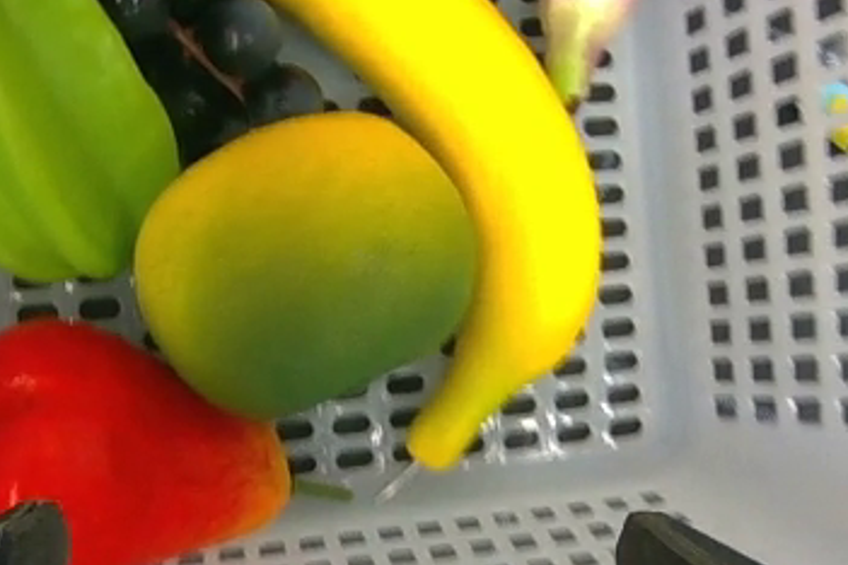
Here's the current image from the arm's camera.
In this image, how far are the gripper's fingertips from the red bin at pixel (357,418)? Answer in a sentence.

This image doesn't seem to have a red bin in it.

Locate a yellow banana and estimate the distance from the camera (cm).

(433,100), 22.3 cm

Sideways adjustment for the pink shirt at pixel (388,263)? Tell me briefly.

I can't find the pink shirt in this picture.

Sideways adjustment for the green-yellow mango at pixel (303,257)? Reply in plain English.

Roughly 0.8 cm to the left for the green-yellow mango at pixel (303,257).

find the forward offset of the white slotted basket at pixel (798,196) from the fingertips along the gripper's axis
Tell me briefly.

9.2 cm more.

